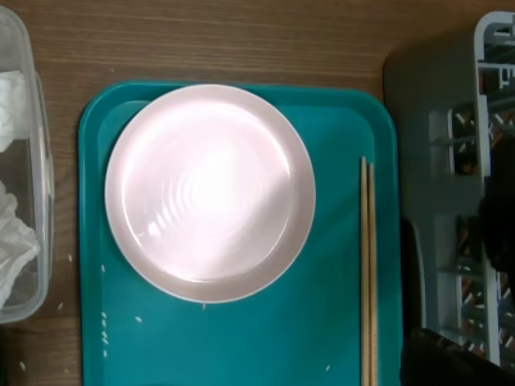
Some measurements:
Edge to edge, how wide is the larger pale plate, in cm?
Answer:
18.8
